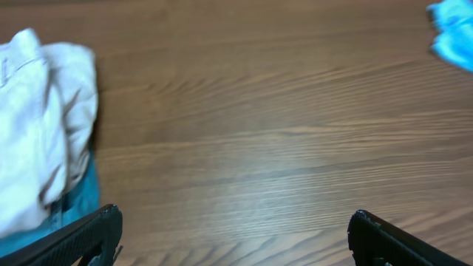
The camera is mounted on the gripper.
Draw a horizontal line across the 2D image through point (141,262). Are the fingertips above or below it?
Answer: above
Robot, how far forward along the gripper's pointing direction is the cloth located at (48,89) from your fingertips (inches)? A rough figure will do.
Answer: 10
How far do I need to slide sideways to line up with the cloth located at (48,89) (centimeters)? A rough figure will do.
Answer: 26 left
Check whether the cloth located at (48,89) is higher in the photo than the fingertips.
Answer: yes
